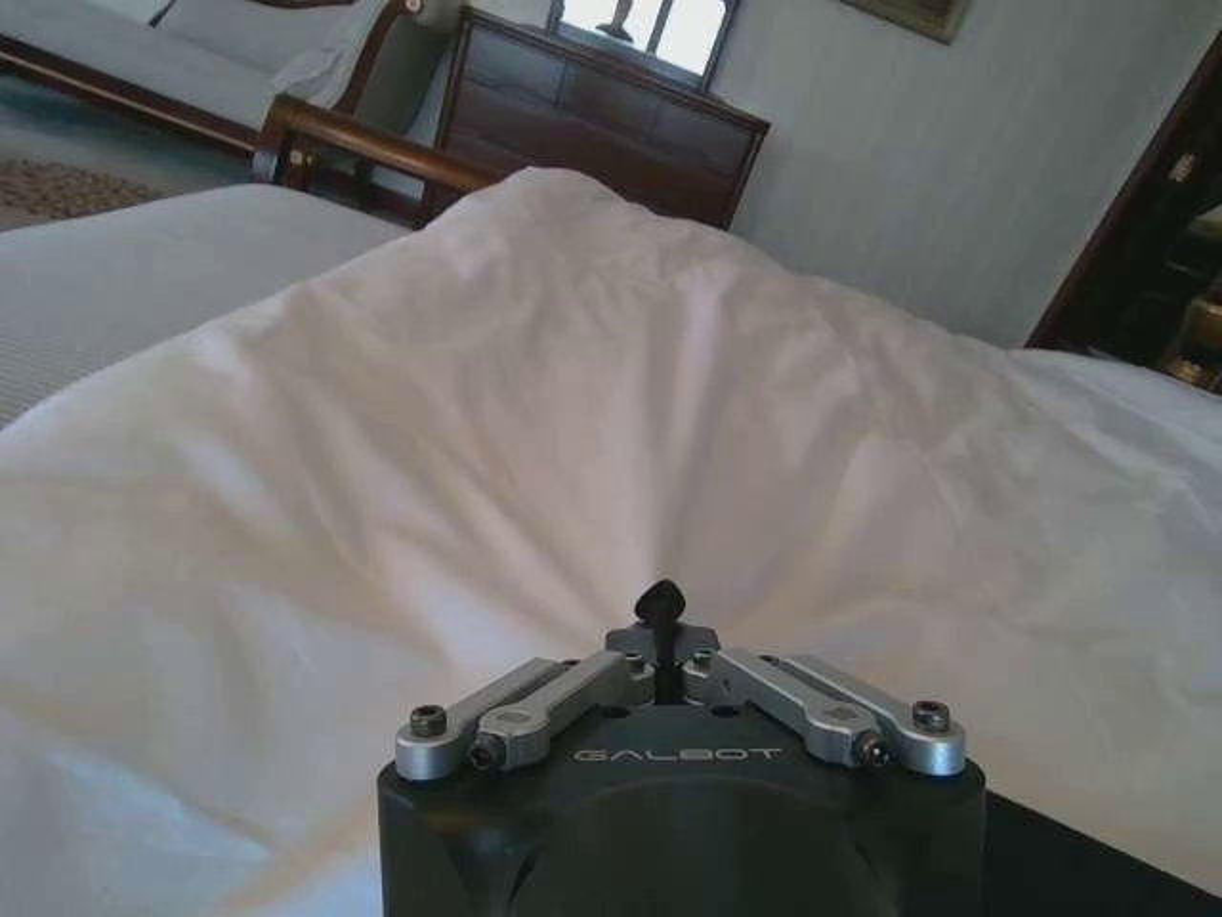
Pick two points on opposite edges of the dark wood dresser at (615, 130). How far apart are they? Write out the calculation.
True span ≈ 114.5 cm
Edges: (450, 78), (748, 172)
Span in the image = √((748 − 450)² + (172 − 78)²) = 312 px
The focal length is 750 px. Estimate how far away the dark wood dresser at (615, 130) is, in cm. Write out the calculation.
Depth = focal length × true span / span in the image = 750 × 114.5 / 312 = 275.2 cm
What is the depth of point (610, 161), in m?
2.810
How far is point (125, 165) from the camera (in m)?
2.590
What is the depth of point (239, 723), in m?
0.186
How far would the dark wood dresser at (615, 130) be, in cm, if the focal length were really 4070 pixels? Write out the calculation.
Depth = focal length × true span / span in the image = 4070 × 114.5 / 312 = 1493.6 cm
